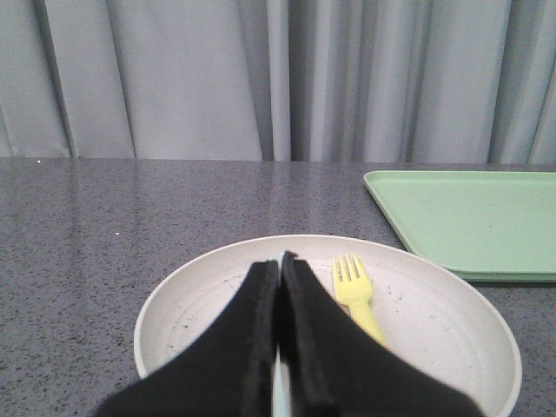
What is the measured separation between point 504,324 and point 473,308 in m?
0.026

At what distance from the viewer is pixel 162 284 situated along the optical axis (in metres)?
0.262

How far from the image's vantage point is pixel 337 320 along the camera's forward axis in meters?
0.084

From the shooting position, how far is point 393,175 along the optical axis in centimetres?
55.8

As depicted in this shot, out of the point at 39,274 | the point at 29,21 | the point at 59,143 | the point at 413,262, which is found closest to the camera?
the point at 413,262

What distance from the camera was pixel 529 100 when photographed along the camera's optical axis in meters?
0.632

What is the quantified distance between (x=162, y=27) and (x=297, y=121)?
0.233 meters

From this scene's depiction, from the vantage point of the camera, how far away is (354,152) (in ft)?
2.232

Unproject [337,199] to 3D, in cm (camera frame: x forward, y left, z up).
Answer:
(49.6, -6.9, -1.2)

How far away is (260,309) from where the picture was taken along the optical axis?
3.49 inches

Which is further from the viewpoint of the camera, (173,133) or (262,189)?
(173,133)

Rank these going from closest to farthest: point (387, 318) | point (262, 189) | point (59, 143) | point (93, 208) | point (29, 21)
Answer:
point (387, 318) < point (93, 208) < point (262, 189) < point (29, 21) < point (59, 143)

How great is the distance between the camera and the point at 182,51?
60.5 cm

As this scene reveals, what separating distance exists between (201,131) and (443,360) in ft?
1.608

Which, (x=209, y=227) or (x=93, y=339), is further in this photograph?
(x=209, y=227)

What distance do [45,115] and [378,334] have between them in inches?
22.96

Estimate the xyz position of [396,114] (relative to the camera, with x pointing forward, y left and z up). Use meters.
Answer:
(0.646, -0.178, 0.113)

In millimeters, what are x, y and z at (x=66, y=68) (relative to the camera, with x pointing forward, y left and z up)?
(605, 299, 170)

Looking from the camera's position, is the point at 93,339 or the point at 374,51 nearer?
the point at 93,339

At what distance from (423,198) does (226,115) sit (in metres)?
0.309

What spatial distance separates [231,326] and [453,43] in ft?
2.086

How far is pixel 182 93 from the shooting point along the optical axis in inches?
24.66

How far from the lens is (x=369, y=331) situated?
0.251m
